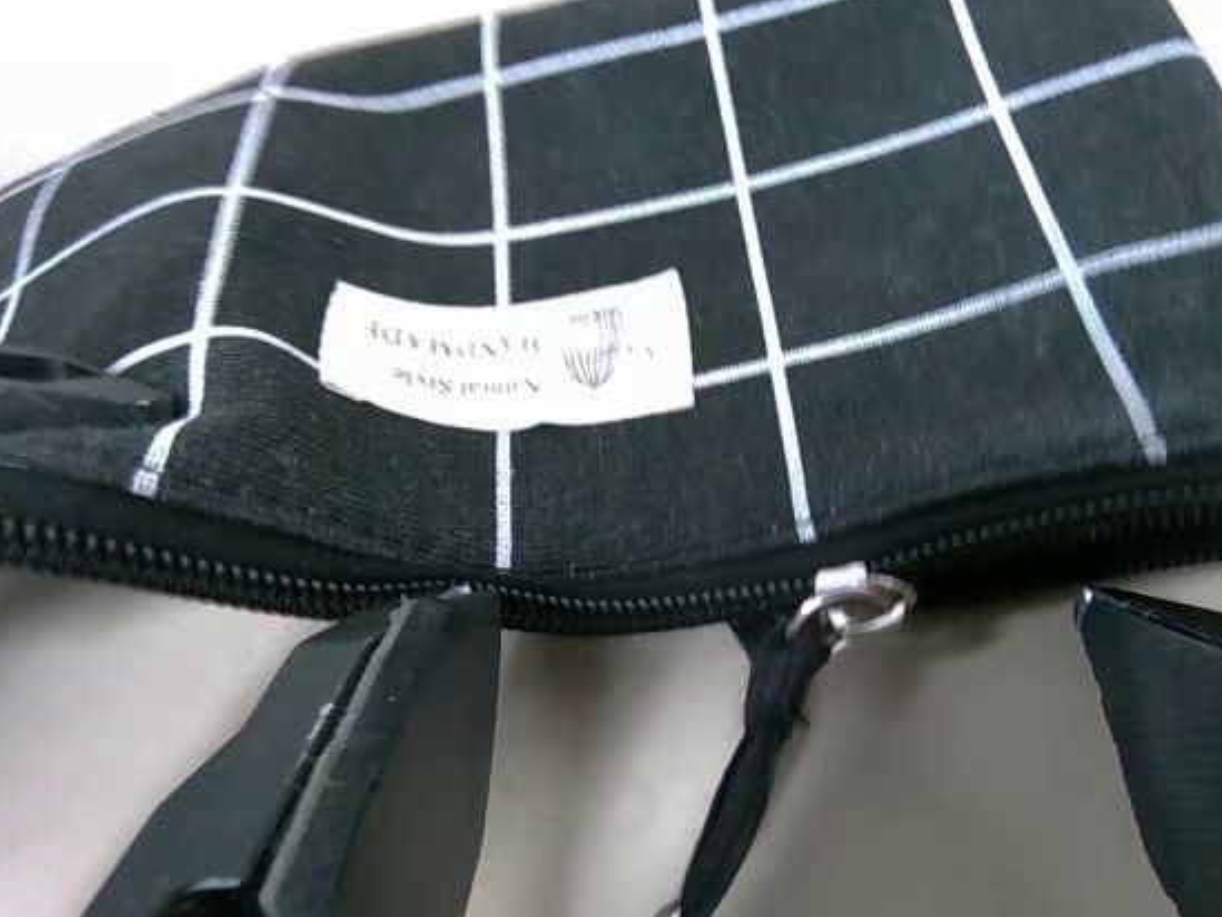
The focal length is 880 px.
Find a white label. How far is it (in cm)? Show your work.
Location: (597, 357)
Opposite edges: (319, 360), (688, 348)
Span in pixels = sqrt((688 - 319)**2 + (360 - 348)**2) = 369 px
Actual span ~ 4.8 cm
Depth = focal length * actual span / span in pixels = 880 * 4.8 / 369 = 11.4 cm
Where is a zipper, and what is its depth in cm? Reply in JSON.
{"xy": [1165, 526], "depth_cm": 10.2}
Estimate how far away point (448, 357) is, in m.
0.116
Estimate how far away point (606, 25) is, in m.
0.148
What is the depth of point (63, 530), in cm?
8.8
